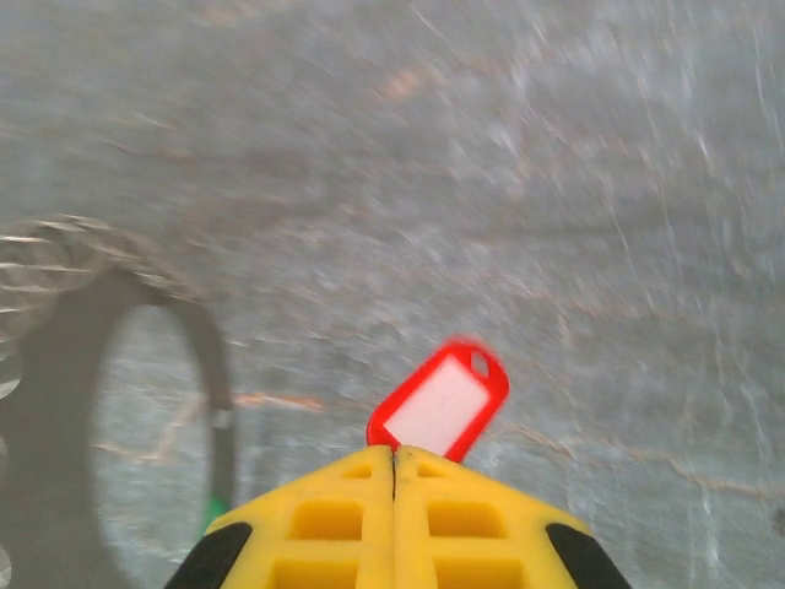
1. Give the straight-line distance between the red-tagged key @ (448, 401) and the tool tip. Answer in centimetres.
approx. 2.0 cm
